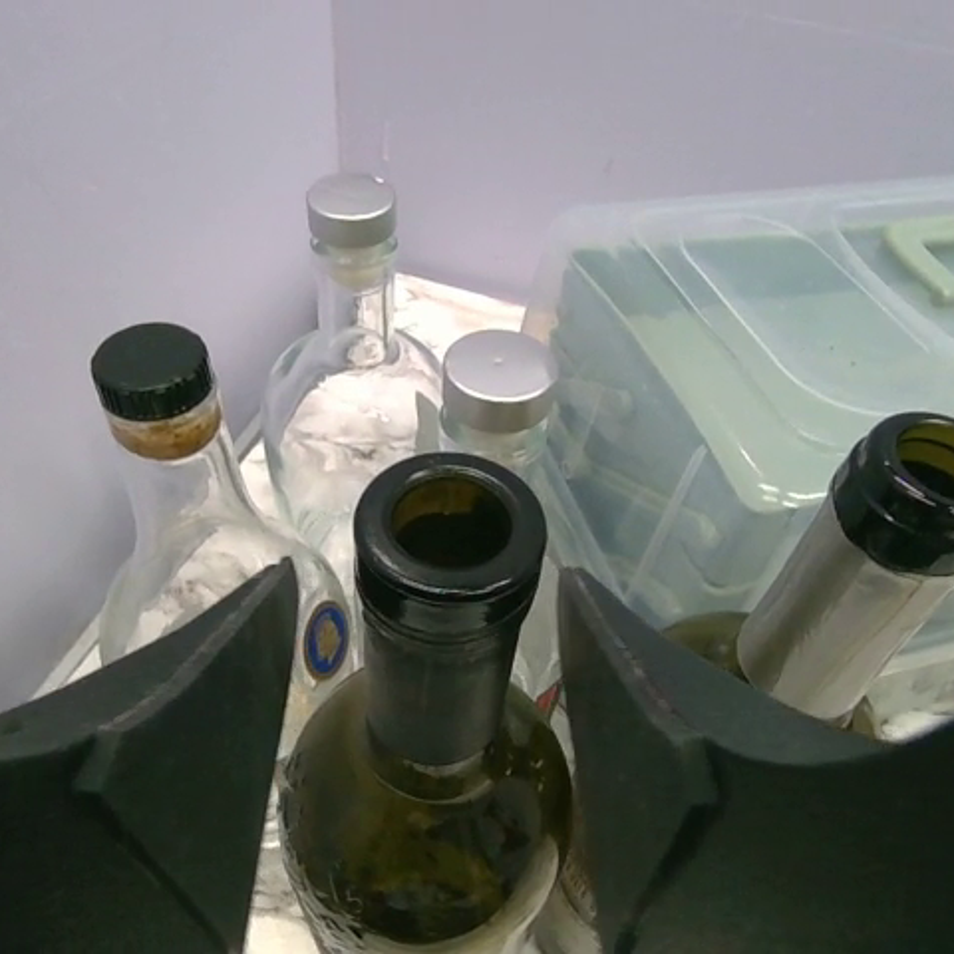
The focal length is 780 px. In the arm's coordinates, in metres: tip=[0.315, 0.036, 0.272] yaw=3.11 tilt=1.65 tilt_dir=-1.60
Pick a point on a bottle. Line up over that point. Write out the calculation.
Bottle: at (426, 790)
Spot straight below the gripper: (426, 585)
Offset right in the image: about 0.002 m
Offset up in the image: about -0.027 m
Image right, in the arm's axes = (cos(yaw), sin(yaw)) = (cos(3.11), sin(3.11)) = (-1.000, 0.032)
Image up, in the arm's axes = (-sin(yaw), cos(yaw)) = (-0.032, -1.000)
Move = offset right * image right + offset up * image up = 0.002 * (-1.000, 0.032) + (-0.027) * (-0.032, -1.000) = (-0.001, 0.027) m
Target = tip + move = (0.315, 0.036) + (-0.001, 0.027) = (0.314, 0.063) m
Length of the move = sqrt((-0.001)^2 + 0.027^2) = 0.027 m
Already lined up (within 0.02 m)? 0.027 >= 0.02, so no
